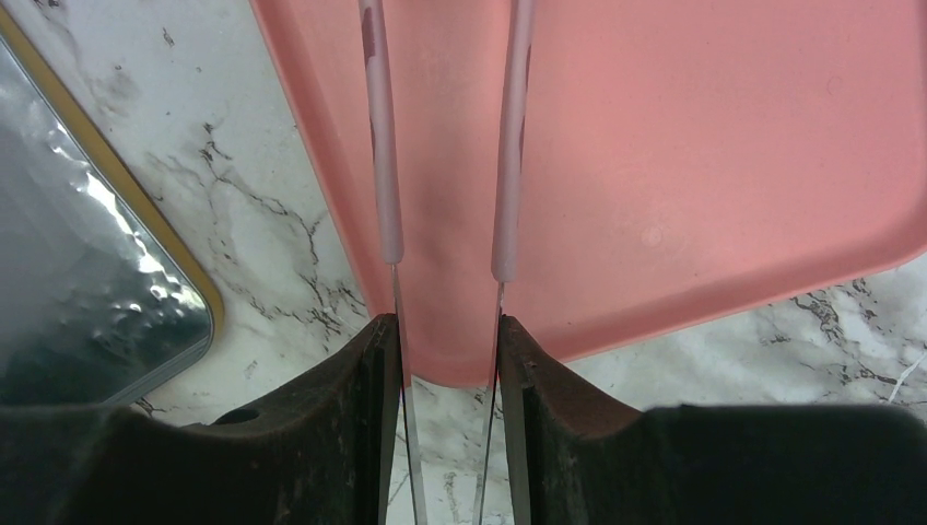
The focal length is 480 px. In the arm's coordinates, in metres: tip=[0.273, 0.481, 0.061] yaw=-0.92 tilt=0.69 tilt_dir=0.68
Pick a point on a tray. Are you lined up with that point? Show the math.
Tray: at (711, 164)
Where the gripper would land, going straight down: (455, 294)
Gap right in the picture ≈ 0.095 m
Gap up in the picture ≈ 0.050 m
Picture right, in the arm's axes = (cos(yaw), sin(yaw)) = (cos(-0.92), sin(-0.92)) = (0.606, -0.796)
Picture up, in the arm's axes = (-sin(yaw), cos(yaw)) = (0.796, 0.606)
Move = gap right × picture right + gap up × picture up = 0.095 × (0.606, -0.796) + 0.050 × (0.796, 0.606) = (0.097, -0.045) m
Goal = tip + move = (0.273, 0.481) + (0.097, -0.045) = (0.370, 0.436) m
Length of the move = √(0.097² + (-0.045)²) = 0.107 m
Lined up (within 0.02 m)? 0.107 ≥ 0.02, so no
